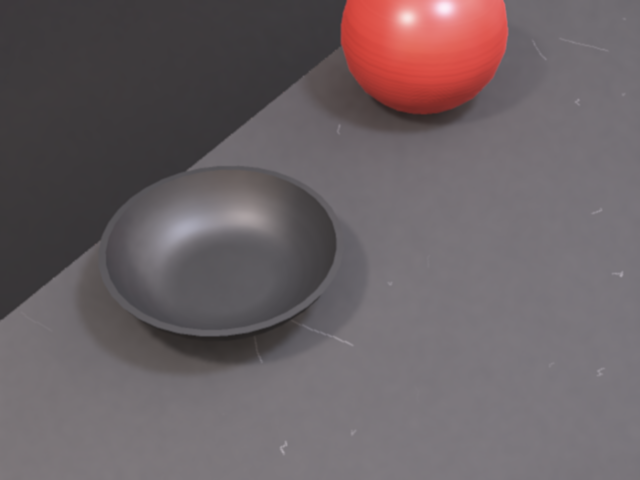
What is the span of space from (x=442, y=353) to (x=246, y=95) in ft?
1.37

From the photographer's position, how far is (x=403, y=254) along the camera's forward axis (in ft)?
1.42

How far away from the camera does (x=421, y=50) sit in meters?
0.46

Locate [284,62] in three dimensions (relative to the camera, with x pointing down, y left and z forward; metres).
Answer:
(-0.145, 0.029, 0.789)

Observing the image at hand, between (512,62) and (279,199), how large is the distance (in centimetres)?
18.6

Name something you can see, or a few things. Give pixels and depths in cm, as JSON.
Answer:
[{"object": "bowl", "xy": [221, 252], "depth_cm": 42.7}]

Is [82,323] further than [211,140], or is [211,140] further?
[211,140]

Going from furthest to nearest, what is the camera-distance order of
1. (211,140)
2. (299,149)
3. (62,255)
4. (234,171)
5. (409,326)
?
(211,140), (62,255), (299,149), (234,171), (409,326)

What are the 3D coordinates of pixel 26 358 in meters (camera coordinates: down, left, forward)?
(0.048, 0.119, 0.389)

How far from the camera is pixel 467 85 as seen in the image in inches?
18.58

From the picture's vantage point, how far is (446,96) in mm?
473

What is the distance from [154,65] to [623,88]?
30.7 cm

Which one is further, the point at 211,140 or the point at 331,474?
the point at 211,140

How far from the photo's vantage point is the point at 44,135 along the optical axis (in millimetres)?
590

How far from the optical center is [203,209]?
0.44 meters

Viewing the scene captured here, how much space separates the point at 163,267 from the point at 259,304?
0.05 m

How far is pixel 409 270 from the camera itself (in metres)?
0.42

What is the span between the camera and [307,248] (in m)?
0.42
